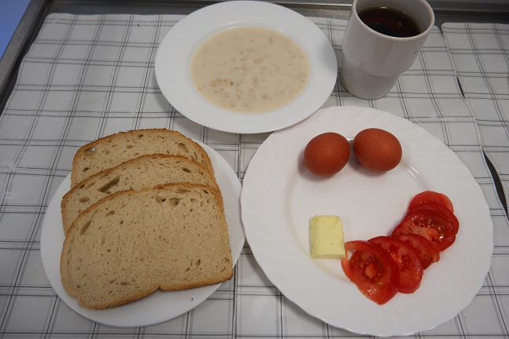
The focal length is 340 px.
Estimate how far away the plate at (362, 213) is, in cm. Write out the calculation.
Opposite edges: (241, 220), (491, 220)
Physical size ≈ 25.9 cm
Size in the image = 491 - 241 = 250 px
Depth = focal length × physical size / size in the image = 340 × 25.9 / 250 = 35.2 cm
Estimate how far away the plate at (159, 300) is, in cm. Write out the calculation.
Opposite edges: (39, 237), (244, 236)
Physical size ≈ 20.6 cm
Size in the image = √((244 - 39)² + (237 - 236)²) = 205 px
Depth = focal length × physical size / size in the image = 340 × 20.6 / 205 = 34.2 cm
